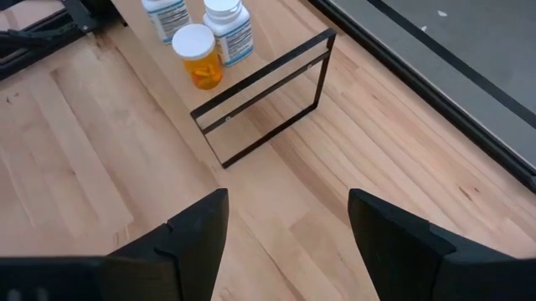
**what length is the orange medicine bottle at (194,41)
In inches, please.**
2.9

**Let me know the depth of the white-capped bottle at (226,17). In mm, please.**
289

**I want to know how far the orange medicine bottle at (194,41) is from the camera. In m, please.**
0.290

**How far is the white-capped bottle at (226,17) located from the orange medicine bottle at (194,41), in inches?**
1.7

